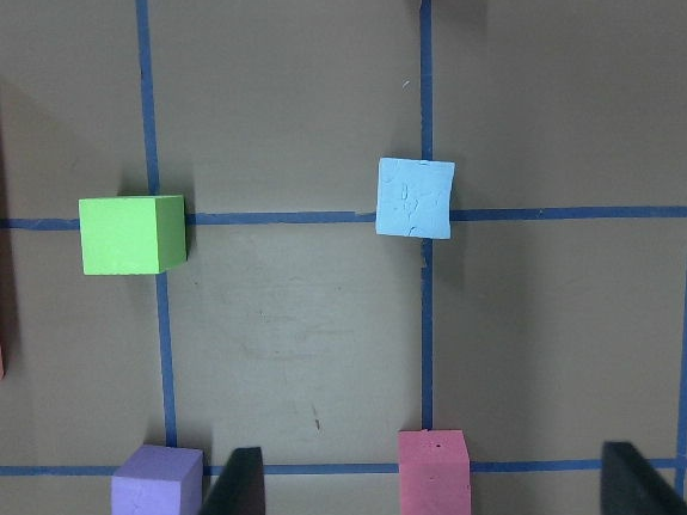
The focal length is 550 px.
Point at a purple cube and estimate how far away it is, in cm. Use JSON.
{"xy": [158, 485], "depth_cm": 46.8}
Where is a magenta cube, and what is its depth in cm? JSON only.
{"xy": [434, 459], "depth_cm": 47.1}
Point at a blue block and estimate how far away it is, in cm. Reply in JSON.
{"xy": [412, 187], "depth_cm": 43.1}
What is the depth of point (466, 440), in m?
0.521
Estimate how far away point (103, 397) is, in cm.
51.6
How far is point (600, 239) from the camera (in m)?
0.495
